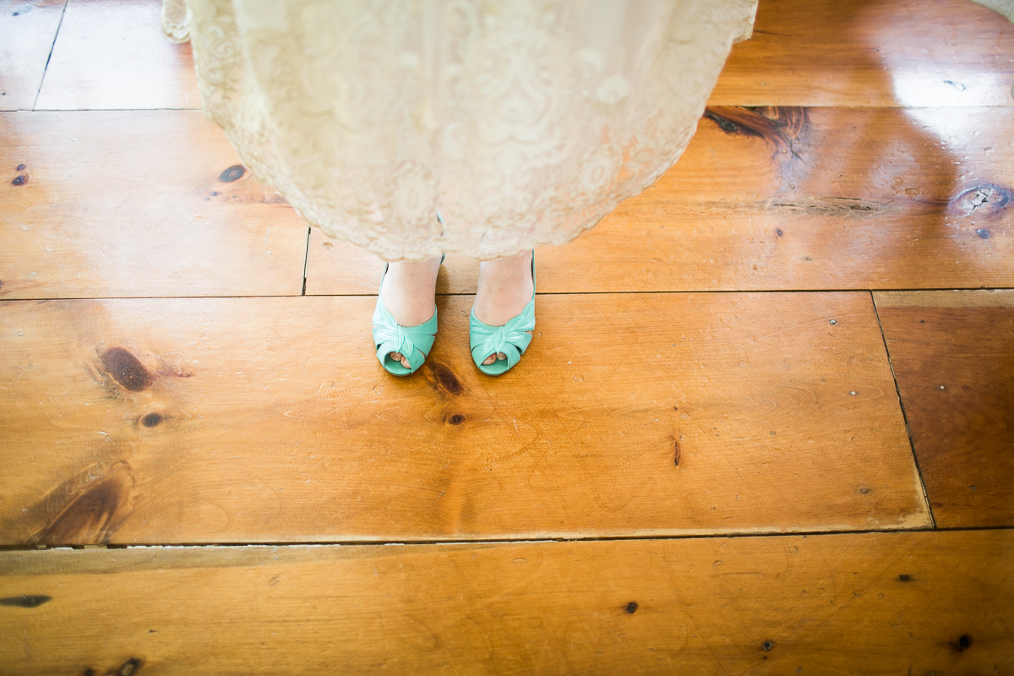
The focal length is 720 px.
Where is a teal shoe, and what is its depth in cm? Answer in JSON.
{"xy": [503, 336], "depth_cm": 89.5}
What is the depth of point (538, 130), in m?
0.556
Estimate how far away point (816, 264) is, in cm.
100.5
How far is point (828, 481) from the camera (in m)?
0.868
